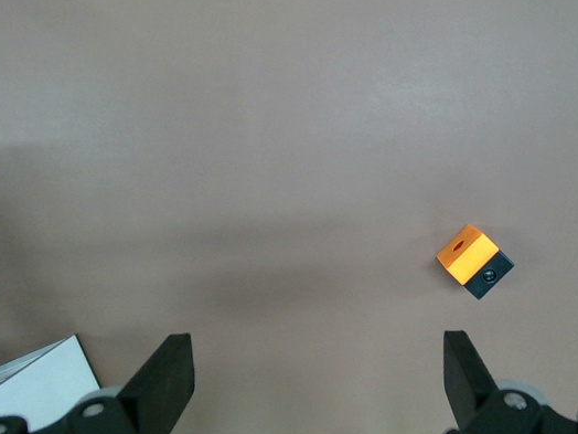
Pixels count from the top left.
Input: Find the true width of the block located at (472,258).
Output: 3.5 inches.
